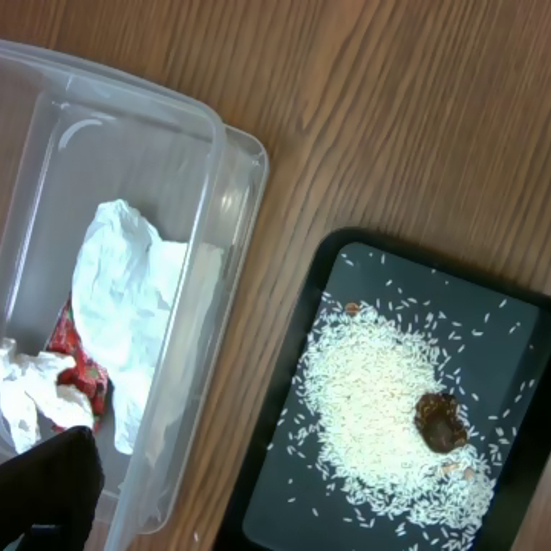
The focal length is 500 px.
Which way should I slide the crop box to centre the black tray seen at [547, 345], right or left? Right
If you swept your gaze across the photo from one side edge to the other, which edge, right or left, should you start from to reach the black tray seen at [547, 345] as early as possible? Right
